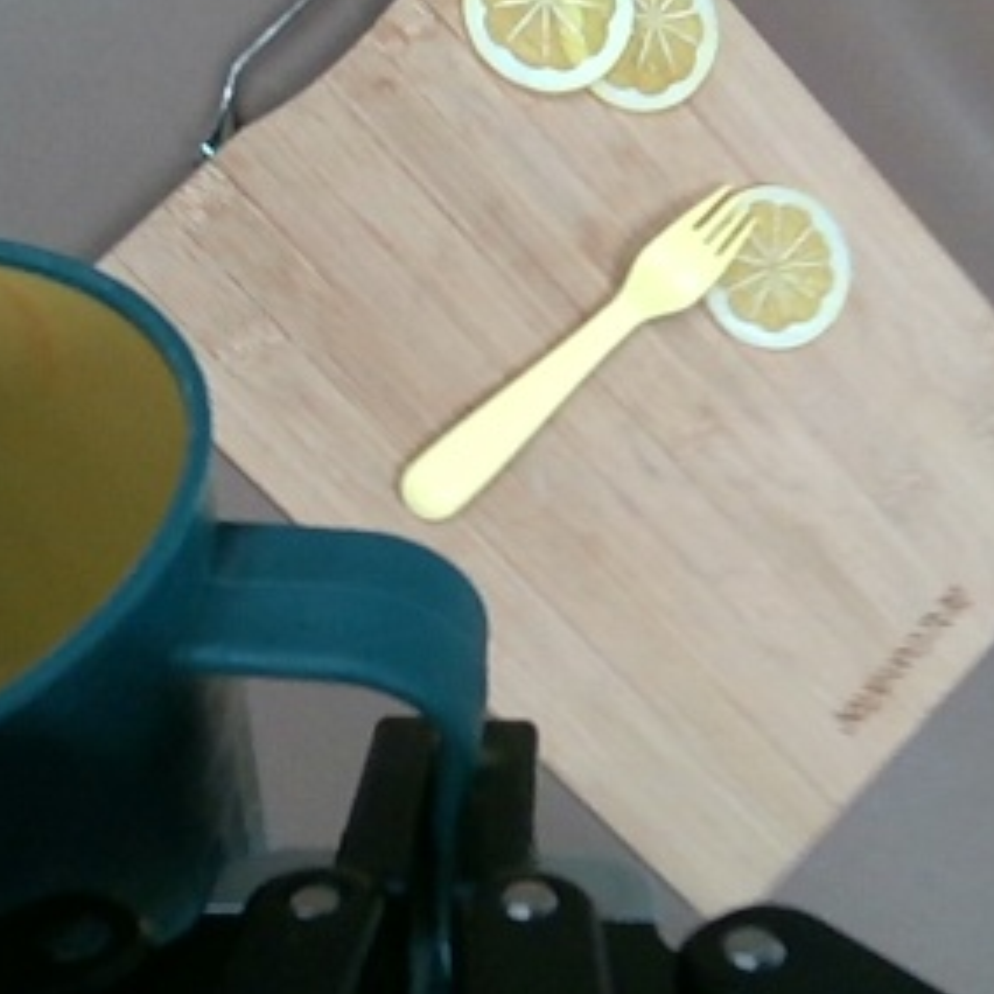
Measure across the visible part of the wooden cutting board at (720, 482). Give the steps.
True size ≈ 32.3 cm
Opposite edges: (336, 66), (930, 709)
Size in the image = √((930 - 336)² + (709 - 66)²) = 875 px
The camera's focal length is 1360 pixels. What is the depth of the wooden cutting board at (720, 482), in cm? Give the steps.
Depth = focal length × true size / size in the image = 1360 × 32.3 / 875 = 50.2 cm
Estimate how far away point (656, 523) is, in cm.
48.7
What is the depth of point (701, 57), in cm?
48.3
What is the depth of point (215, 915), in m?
0.123
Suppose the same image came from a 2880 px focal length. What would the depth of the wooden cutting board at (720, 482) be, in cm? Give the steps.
Depth = focal length × true size / size in the image = 2880 × 32.3 / 875 = 106.3 cm
